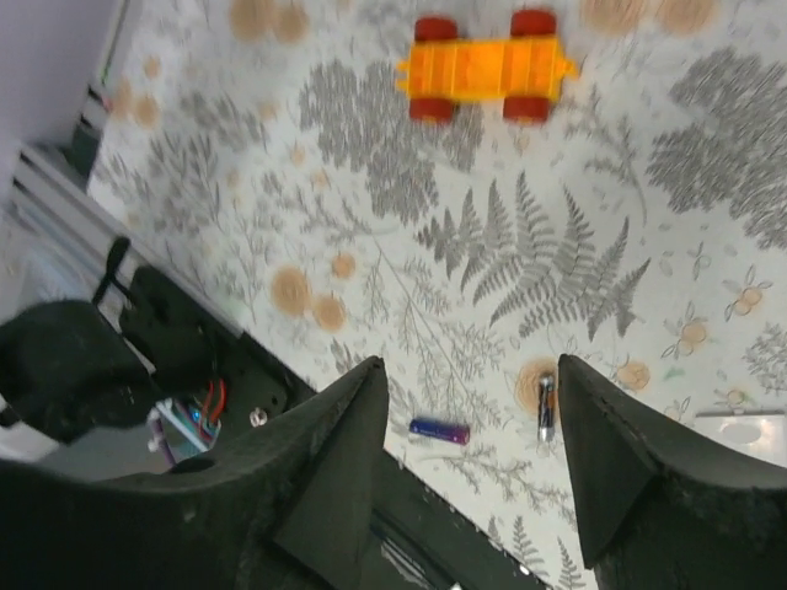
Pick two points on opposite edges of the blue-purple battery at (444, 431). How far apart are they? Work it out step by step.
True size ≈ 4.5 cm
Opposite edges: (409, 426), (469, 436)
Size in pixels = √((469 - 409)² + (436 - 426)²) = 61 px
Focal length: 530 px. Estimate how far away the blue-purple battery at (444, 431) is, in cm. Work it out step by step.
Distance from the camera = focal length · true size / size in pixels = 530 · 4.5 / 61 = 39.1 cm
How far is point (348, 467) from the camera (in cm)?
10.1
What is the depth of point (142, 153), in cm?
47.2
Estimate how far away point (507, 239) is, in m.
0.347
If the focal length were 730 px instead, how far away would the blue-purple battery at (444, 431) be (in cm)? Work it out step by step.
Distance from the camera = focal length · true size / size in pixels = 730 · 4.5 / 61 = 53.9 cm
